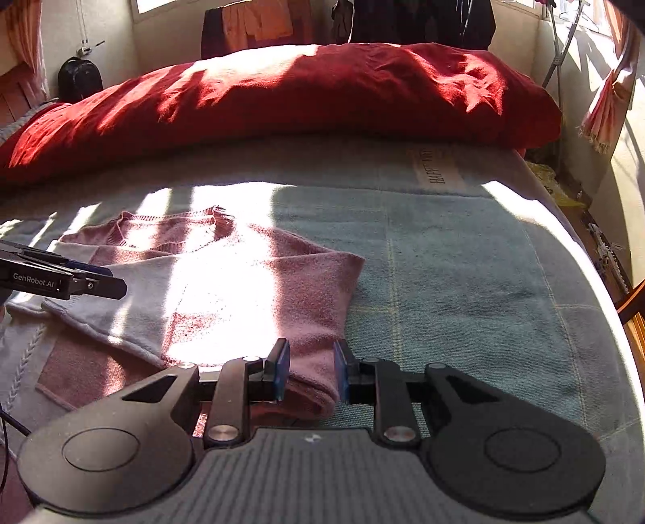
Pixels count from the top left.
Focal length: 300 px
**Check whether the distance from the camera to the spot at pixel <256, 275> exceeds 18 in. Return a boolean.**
False

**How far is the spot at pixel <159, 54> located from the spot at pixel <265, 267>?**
2539 mm.

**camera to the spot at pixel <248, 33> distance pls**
1151 mm.

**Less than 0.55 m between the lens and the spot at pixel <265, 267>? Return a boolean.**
True

